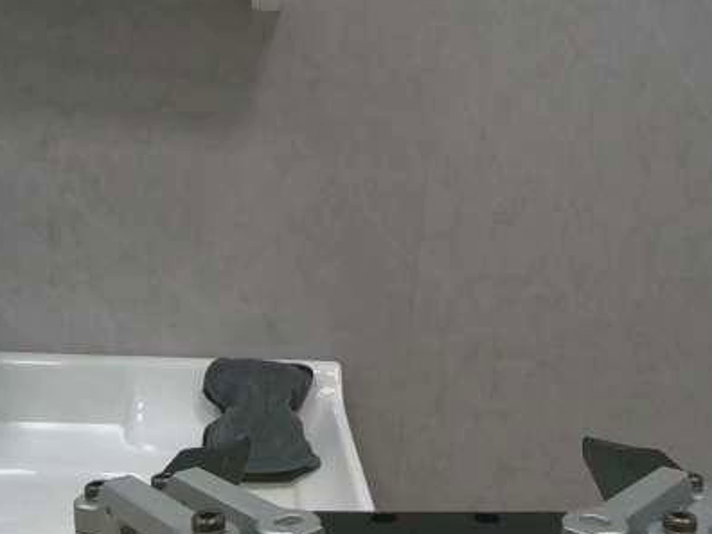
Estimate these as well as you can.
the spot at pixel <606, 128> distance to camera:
0.780 meters.
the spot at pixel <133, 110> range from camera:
0.704 meters.
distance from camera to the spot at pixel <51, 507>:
0.636 meters.
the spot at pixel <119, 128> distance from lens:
0.706 meters.
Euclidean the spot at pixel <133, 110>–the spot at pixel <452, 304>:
0.394 meters.
